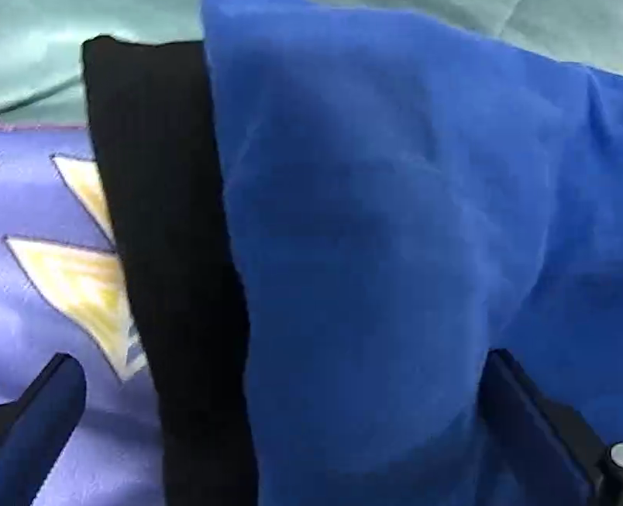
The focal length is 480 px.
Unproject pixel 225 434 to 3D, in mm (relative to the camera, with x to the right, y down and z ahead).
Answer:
(-22, 49, 121)

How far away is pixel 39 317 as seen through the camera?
16.3cm

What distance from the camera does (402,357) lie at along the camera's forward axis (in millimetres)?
93

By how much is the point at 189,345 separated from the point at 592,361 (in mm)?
124

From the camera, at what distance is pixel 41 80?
198 mm

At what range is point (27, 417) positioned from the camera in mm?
78

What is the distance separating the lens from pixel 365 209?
3.69 inches

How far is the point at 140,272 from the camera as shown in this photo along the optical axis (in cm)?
12.3

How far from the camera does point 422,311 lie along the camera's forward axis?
0.310ft

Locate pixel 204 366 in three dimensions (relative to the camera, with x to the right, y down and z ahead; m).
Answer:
(-0.028, 0.030, 0.121)

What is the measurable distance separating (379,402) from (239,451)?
48 mm

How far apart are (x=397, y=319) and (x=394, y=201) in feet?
0.08

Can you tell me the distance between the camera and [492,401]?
105 millimetres

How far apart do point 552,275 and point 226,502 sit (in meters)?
0.12

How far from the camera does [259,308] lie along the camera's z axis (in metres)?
0.10

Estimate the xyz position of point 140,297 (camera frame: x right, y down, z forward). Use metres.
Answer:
(-0.045, 0.012, 0.122)
